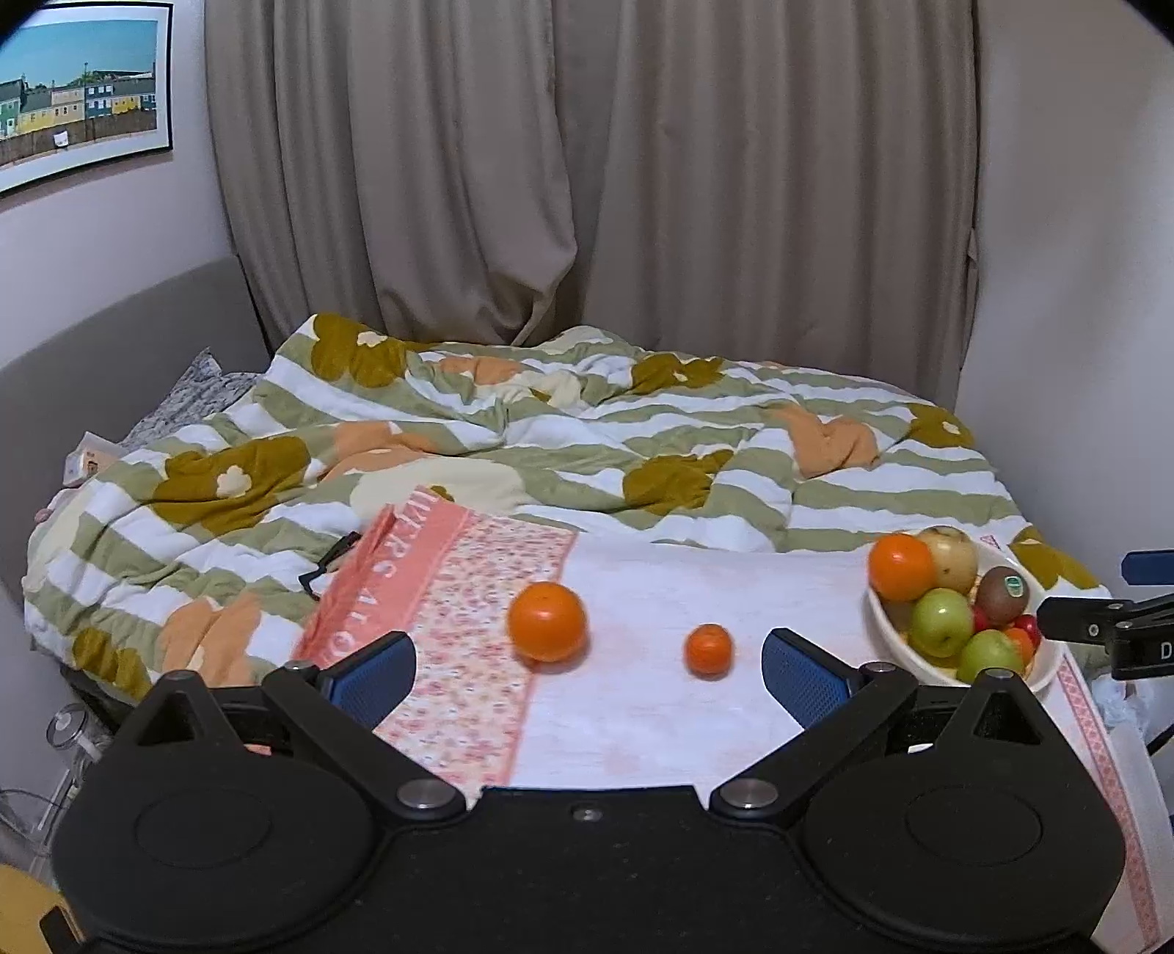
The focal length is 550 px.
What distance separates the small mandarin from the camera?
=> It's roughly 14.5 inches from the lens.
What distance separates the striped flowered quilt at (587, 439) from the camera?
=> It's roughly 38.8 inches from the lens.
What distance separates the pink cloth from the camera?
=> It's roughly 14.7 inches from the lens.
Does the small mandarin measure wider than 2.8 inches across?
=> nope
